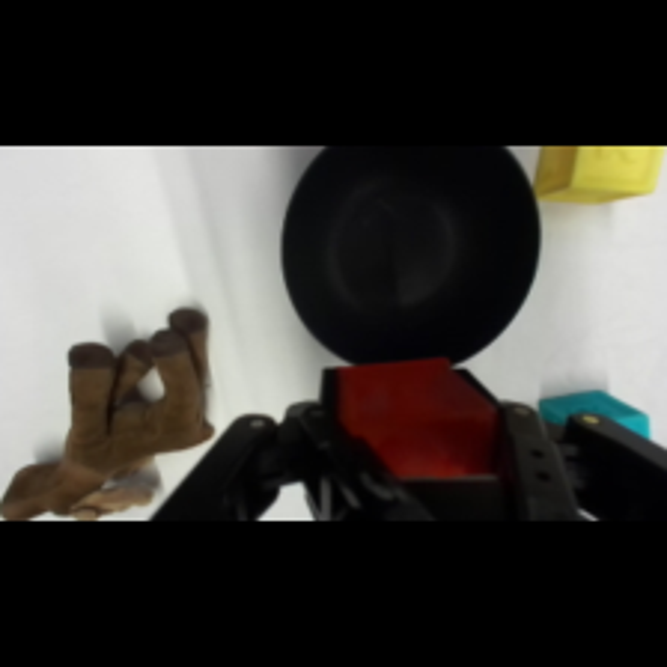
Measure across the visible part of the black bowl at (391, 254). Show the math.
Actual span ≈ 17.6 cm
Edge pixels: (284, 254), (537, 254)
Span in pixels = 537 − 284 = 253 px
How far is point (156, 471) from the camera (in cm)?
36.4
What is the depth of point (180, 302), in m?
0.327
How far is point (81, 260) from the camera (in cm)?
32.2
